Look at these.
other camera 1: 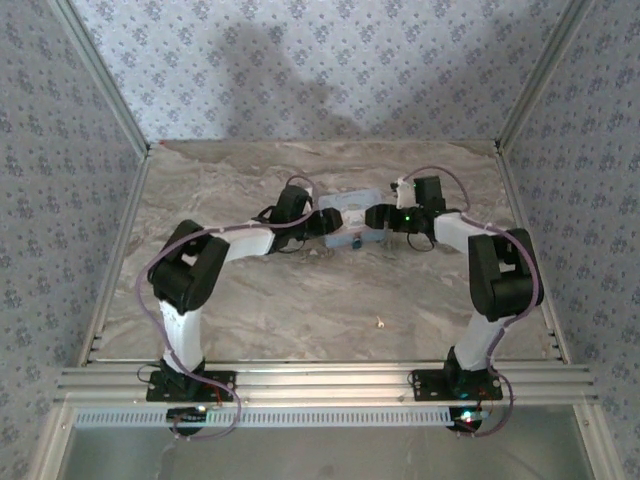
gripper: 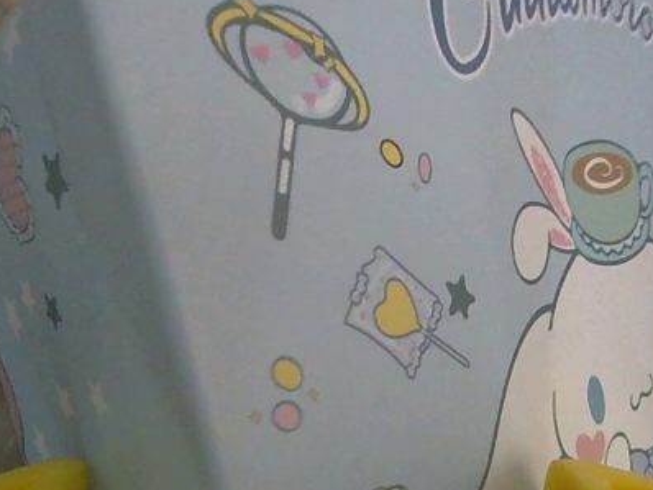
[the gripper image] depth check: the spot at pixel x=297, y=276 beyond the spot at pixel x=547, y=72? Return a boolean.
False
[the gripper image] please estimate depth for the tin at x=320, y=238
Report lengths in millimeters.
70 millimeters.
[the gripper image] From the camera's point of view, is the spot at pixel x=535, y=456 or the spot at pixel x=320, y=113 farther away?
The spot at pixel x=535, y=456.
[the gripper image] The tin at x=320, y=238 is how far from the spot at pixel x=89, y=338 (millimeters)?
30 millimeters.
